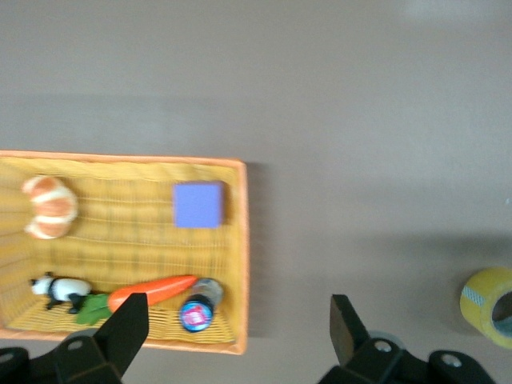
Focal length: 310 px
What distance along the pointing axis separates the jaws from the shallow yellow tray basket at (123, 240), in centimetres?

Around 33.7 centimetres

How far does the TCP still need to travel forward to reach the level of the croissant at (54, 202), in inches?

Around 11.5 inches

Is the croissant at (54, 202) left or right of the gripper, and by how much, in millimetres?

292 millimetres to the left

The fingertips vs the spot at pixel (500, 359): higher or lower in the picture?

Higher

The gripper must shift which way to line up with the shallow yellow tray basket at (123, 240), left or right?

Left

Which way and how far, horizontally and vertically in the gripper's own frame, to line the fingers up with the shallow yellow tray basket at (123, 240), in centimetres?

21.1 centimetres to the left, then 4.1 centimetres down

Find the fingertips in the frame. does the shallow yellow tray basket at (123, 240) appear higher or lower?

Higher

